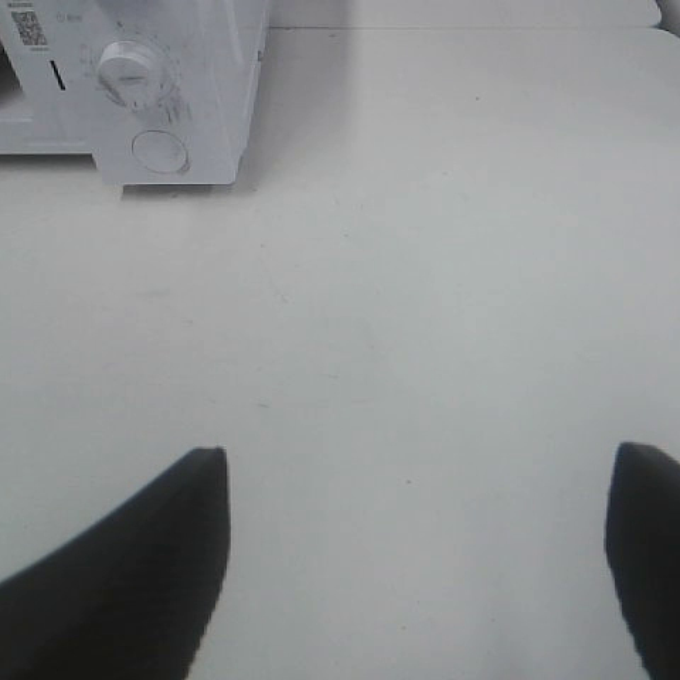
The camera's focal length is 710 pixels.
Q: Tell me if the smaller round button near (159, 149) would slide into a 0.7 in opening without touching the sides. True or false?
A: false
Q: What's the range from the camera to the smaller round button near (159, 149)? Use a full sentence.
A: From where the picture was taken, the smaller round button near (159, 149) is about 18.9 in away.
